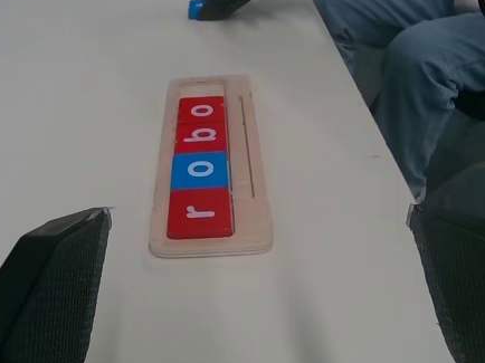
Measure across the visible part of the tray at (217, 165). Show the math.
True size ≈ 5.8 cm
Edges: (157, 169), (263, 163)
Apparent size = √((263 − 157)² + (169 − 163)²) = 106 px
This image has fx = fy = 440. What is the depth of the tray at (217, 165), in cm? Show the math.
Distance from the camera = focal length × true size ÷ apparent size = 440 × 5.8 ÷ 106 = 24.1 cm
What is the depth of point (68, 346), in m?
0.08
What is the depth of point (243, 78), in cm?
31.9
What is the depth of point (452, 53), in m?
0.89
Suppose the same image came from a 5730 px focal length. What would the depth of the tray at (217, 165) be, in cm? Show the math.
Distance from the camera = focal length × true size ÷ apparent size = 5730 × 5.8 ÷ 106 = 313.5 cm
